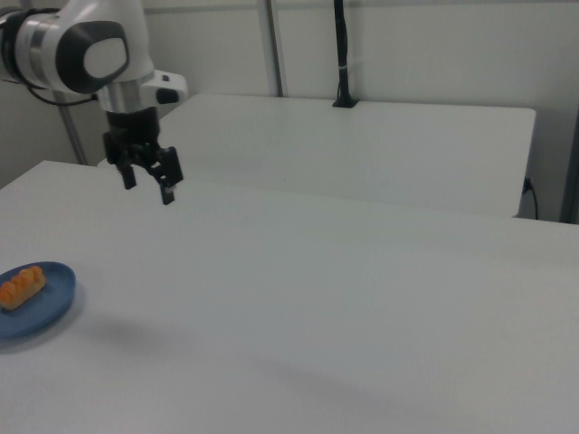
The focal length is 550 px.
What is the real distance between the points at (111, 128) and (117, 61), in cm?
14.5
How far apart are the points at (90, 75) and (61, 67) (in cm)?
3.4
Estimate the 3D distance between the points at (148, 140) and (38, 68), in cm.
20.0
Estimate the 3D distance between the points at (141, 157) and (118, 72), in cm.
16.0
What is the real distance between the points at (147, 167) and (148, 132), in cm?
6.0
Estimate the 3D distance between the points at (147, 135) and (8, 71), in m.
0.206
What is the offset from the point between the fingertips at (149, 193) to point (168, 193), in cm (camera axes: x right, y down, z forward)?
4.2, 0.0, -4.5
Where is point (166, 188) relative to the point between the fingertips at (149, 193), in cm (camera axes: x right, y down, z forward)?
3.9, -0.7, -4.9
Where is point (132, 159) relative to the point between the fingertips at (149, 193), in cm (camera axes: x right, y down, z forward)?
-1.7, -5.4, -4.4
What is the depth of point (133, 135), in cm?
83.2
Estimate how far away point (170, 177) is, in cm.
86.1
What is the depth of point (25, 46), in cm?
68.4
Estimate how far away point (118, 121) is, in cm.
82.0
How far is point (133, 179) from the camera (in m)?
0.955
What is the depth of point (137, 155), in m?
0.864
